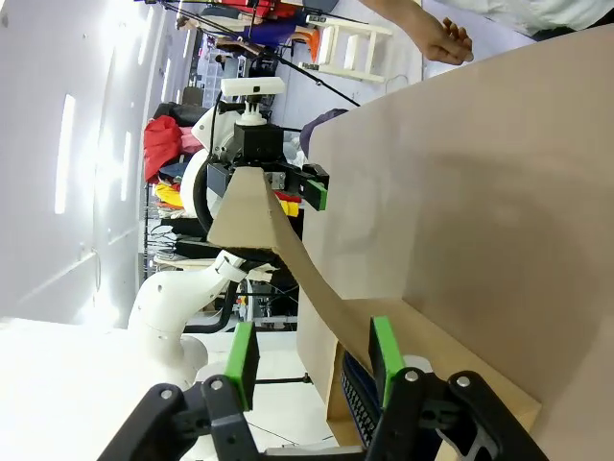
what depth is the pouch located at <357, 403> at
approx. 0.3 m
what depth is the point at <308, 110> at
approx. 3.9 m
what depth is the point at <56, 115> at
approx. 2.4 m
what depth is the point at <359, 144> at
approx. 0.6 m
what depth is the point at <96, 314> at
approx. 3.6 m
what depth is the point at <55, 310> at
approx. 2.5 m
